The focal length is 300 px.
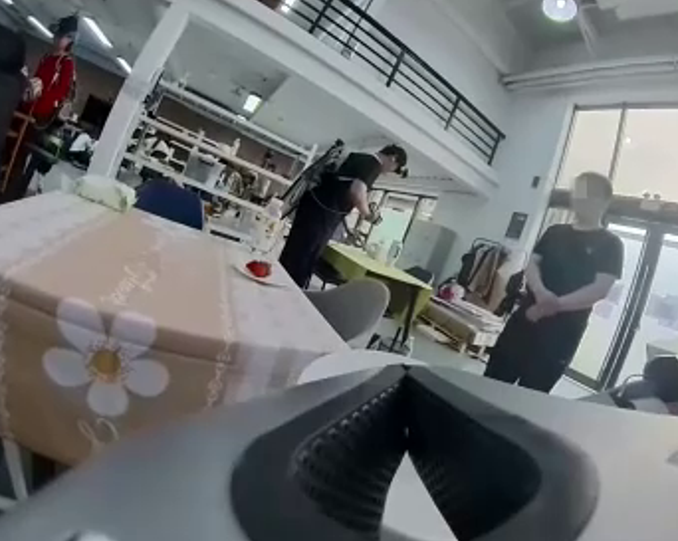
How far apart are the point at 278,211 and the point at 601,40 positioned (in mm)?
5577

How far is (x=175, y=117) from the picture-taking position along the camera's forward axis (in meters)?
3.318

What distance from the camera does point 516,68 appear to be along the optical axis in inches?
157.99

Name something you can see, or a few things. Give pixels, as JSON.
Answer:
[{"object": "table", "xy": [72, 318]}, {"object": "plate", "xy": [349, 365]}]

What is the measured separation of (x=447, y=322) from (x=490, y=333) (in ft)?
1.877

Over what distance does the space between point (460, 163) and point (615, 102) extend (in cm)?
275.3

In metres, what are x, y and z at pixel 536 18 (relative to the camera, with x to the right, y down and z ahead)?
(3.044, -4.065, 3.107)

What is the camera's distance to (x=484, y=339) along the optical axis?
3.345m

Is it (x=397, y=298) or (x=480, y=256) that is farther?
(x=480, y=256)

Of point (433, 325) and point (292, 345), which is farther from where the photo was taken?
point (433, 325)

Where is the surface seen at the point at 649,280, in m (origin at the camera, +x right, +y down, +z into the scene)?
(3.796, 0.287, 2.544)

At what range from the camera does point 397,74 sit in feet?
11.666

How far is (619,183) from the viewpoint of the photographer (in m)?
2.941

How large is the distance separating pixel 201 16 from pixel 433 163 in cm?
360.0

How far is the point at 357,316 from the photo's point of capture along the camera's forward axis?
3.698ft

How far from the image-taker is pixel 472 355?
10.864ft

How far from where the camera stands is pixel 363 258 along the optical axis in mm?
2298

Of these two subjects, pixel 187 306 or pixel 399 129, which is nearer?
pixel 187 306
